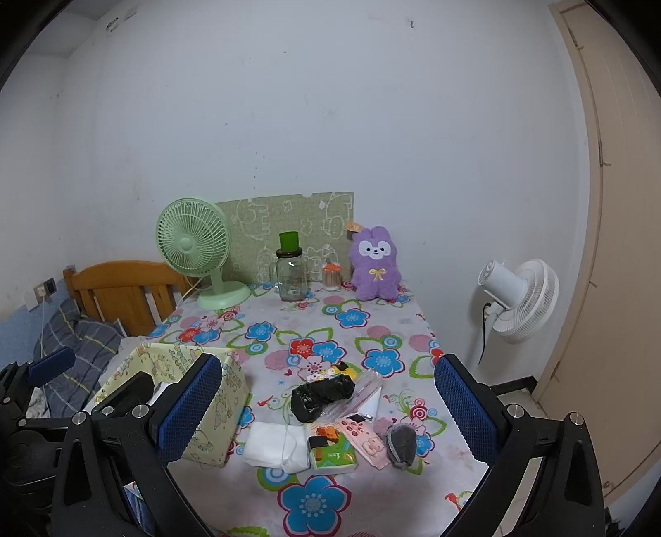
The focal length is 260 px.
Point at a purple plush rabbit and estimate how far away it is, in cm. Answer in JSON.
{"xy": [372, 254], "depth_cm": 68.9}
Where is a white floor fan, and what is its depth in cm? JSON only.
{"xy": [524, 295], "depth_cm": 60.6}
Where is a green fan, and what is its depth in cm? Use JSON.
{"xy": [191, 228], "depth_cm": 54.6}
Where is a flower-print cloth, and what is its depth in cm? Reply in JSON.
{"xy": [281, 342], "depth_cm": 52.9}
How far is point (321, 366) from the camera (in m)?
0.455
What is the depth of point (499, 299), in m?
0.662
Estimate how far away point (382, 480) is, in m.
0.238
